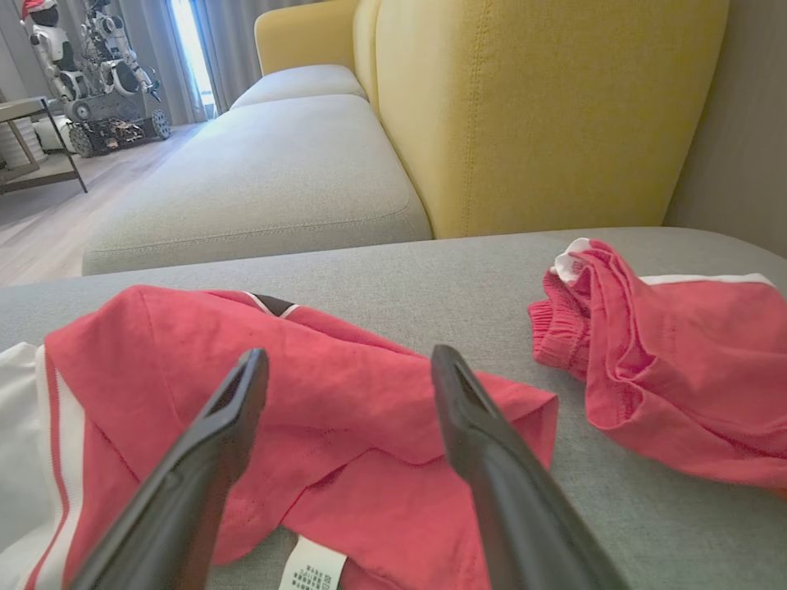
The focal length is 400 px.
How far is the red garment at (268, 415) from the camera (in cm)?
20.0
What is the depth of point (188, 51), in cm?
317.2
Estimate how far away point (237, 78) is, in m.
3.287
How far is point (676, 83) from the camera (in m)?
0.441
